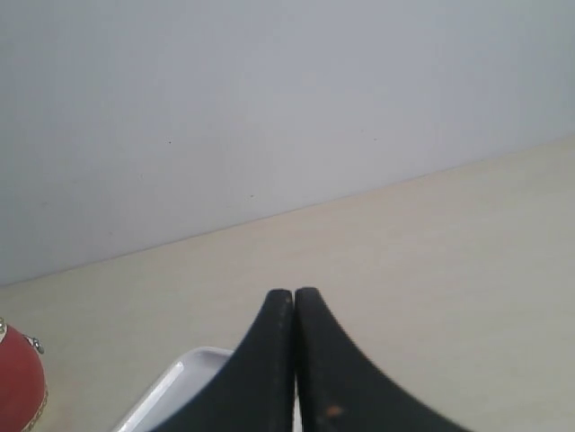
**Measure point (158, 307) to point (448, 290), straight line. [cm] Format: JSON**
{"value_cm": 35.0}

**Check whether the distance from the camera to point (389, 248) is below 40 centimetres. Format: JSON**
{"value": false}

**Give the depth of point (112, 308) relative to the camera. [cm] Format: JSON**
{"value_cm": 59.8}

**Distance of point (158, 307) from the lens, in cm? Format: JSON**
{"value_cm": 56.7}

